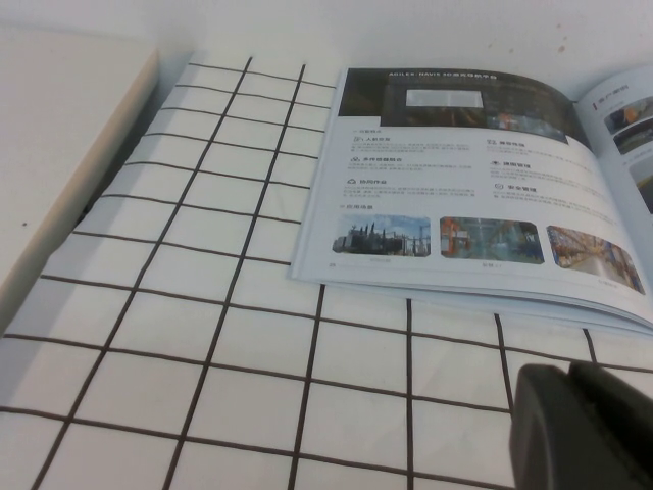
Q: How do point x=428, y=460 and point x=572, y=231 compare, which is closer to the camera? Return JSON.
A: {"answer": "point x=428, y=460"}
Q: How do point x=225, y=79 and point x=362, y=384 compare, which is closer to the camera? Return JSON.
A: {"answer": "point x=362, y=384"}
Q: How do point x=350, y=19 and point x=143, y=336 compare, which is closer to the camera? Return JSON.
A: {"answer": "point x=143, y=336"}
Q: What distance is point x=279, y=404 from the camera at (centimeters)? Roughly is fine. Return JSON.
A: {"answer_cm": 28}
